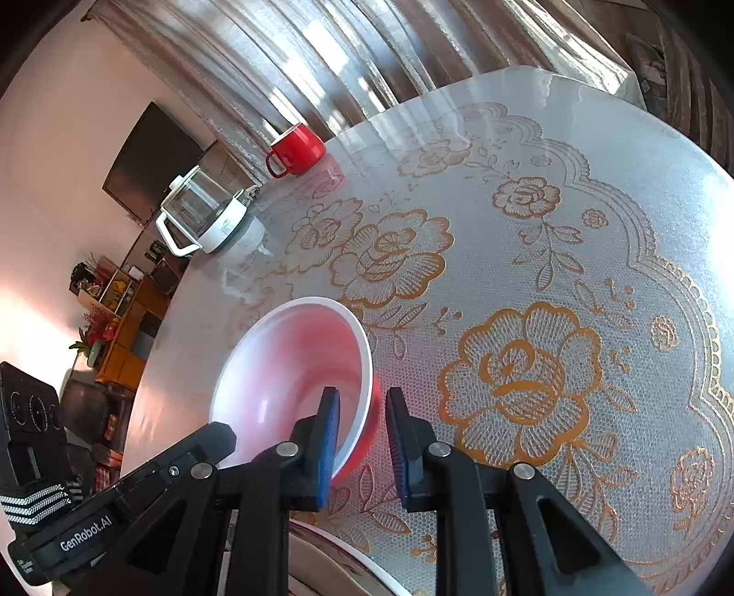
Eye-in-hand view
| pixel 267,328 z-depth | 0.172 m |
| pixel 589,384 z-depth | 0.098 m |
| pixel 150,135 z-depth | 1.254 m |
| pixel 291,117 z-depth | 1.290 m |
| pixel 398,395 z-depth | 0.107 m |
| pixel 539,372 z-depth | 0.117 m |
